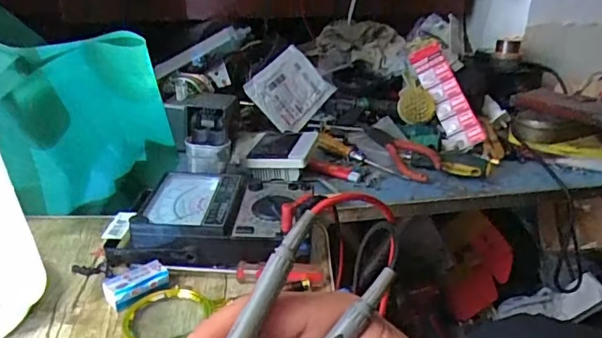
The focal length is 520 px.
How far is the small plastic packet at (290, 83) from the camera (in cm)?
84.0
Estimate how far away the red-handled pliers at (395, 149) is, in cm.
75.3
